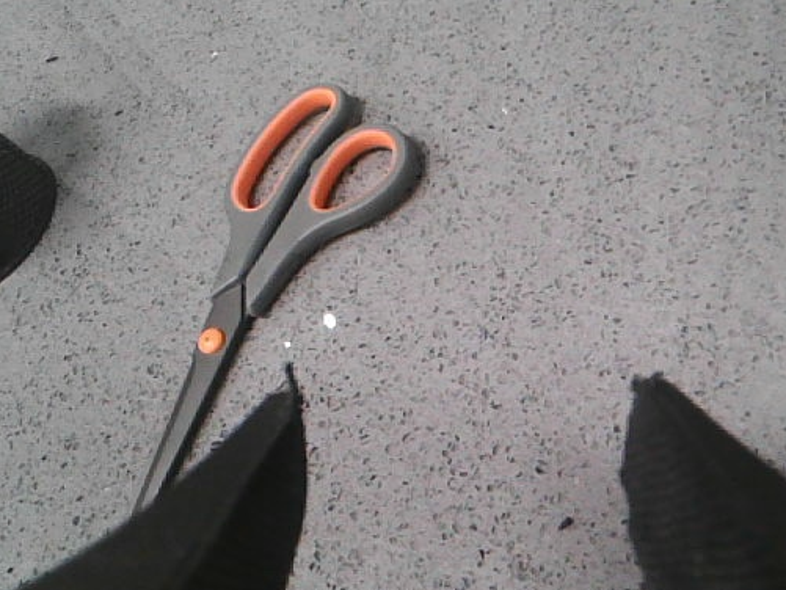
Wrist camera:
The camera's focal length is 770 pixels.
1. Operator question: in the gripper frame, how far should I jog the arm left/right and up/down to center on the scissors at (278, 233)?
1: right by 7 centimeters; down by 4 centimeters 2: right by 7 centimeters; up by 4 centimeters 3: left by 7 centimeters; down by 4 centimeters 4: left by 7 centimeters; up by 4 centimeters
3
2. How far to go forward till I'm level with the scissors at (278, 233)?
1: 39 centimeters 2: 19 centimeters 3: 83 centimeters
2
